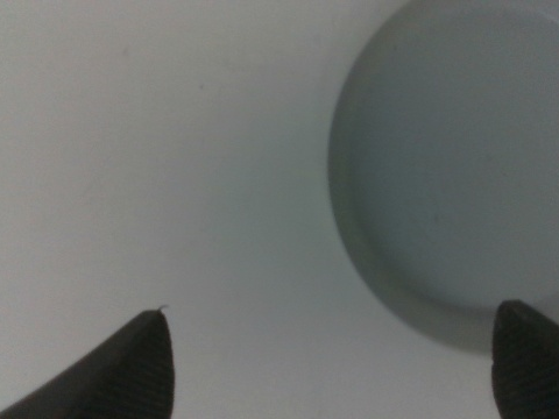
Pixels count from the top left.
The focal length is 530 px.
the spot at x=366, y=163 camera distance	0.26 m.
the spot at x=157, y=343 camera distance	0.11 m.
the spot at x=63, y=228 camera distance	0.25 m.
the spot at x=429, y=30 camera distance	0.26 m.
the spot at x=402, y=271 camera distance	0.26 m.
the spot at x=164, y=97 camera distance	0.25 m.
